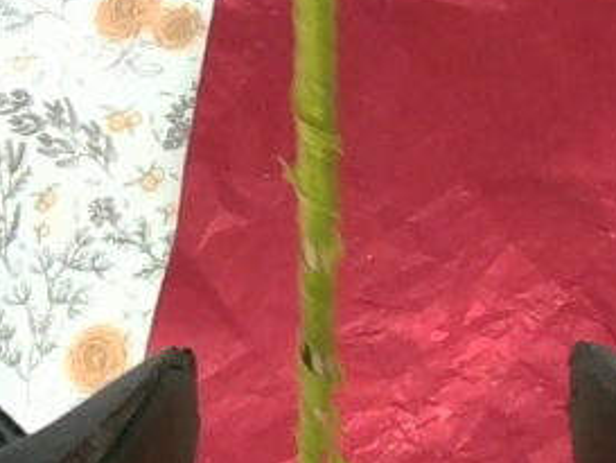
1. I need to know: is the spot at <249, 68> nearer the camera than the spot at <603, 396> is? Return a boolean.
False
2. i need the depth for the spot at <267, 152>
20.9 in.
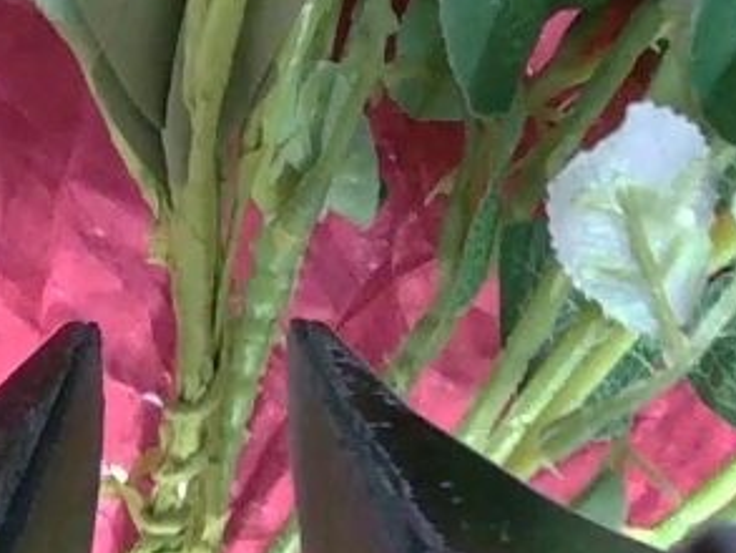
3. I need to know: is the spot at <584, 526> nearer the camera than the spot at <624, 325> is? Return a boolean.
True
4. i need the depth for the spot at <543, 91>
5.7 in.
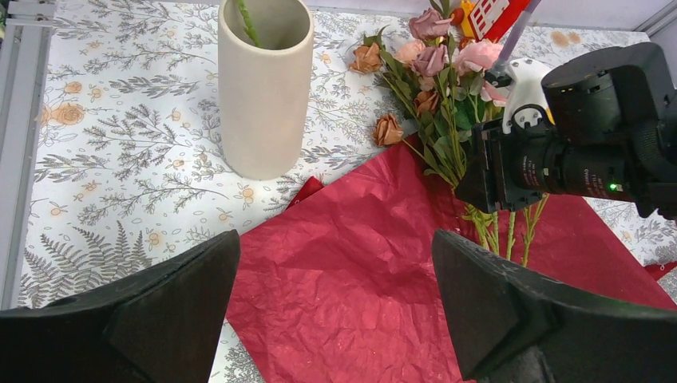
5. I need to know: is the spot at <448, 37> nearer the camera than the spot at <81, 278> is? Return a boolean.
False
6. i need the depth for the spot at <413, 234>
17.9 in.
